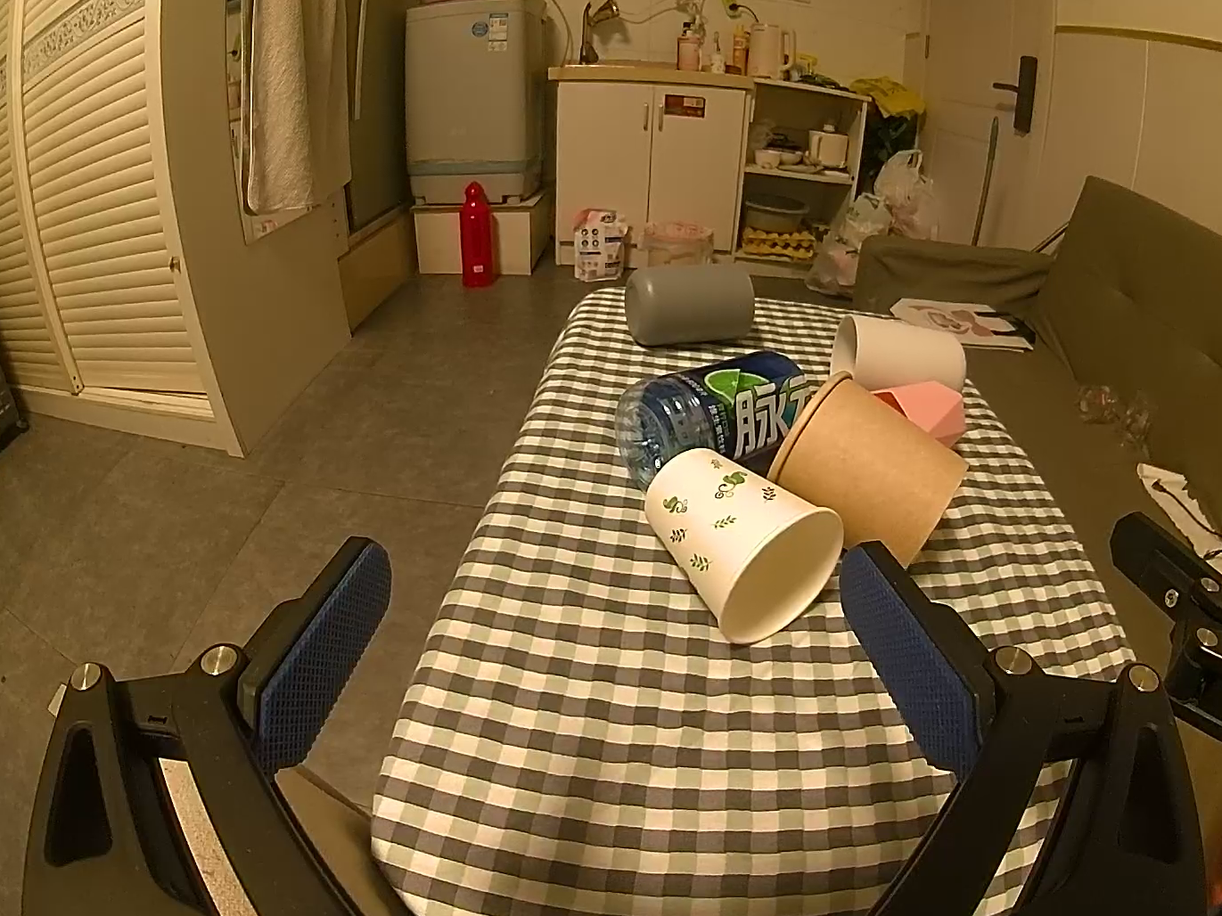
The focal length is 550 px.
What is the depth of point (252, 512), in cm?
92.0
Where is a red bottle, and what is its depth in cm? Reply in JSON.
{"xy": [478, 226], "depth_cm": 185.2}
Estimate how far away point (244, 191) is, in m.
0.964
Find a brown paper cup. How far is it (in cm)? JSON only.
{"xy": [848, 455], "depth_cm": 23.7}
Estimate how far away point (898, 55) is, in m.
1.887
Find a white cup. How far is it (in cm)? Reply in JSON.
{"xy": [759, 552], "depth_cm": 20.0}
